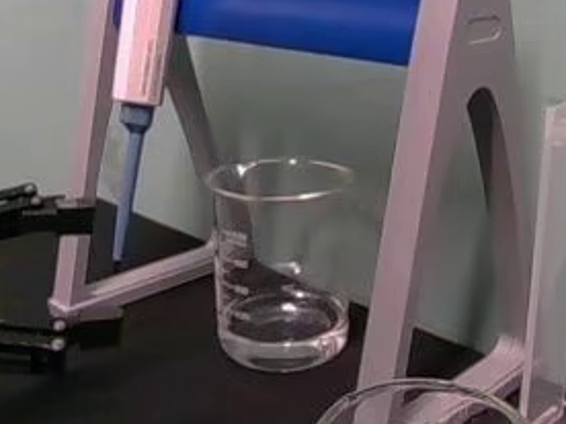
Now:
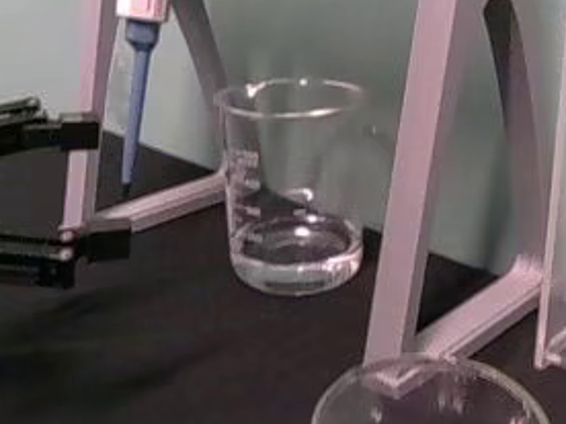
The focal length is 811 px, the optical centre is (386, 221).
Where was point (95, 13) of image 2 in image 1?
[91, 94]
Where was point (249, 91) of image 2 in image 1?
[240, 170]
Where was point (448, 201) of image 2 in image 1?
[433, 279]
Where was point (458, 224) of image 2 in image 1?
[443, 303]
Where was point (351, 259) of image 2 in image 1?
[338, 335]
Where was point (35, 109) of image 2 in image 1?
[32, 195]
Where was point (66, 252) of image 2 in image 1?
[58, 342]
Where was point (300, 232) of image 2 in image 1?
[287, 308]
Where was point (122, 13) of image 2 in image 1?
[117, 96]
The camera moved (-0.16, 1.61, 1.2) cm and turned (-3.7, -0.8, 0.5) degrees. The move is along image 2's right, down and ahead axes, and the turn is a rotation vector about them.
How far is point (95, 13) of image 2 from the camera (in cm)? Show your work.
In image 1: (91, 94)
Lens distortion: small
With the camera's turn undone = (91, 94) rotated by (3.7, 0.8, -0.5) degrees = (99, 43)
Parallax in y = 43 - 13 = 30 px
Pixels from centre = 43 - 221 = -178 px
Depth = (focal length * move down - pixels from centre * move ahead) / parallax = (811 * 1.61 - (-178) * 1.2) / 30 = (1305.71 - (-213.6)) / 30 = 1519.31 / 30 = 50.6 cm
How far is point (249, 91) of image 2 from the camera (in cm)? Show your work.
In image 1: (240, 170)
Lens distortion: small
With the camera's turn undone = (240, 170) rotated by (3.7, 0.8, -0.5) degrees = (250, 119)
Parallax in y = 119 - 91 = 28 px
Pixels from centre = 119 - 221 = -102 px
Depth = (focal length * move down - pixels from centre * move ahead) / parallax = (811 * 1.61 - (-102) * 1.2) / 28 = (1305.71 - (-122.4)) / 28 = 1428.11 / 28 = 51.0 cm
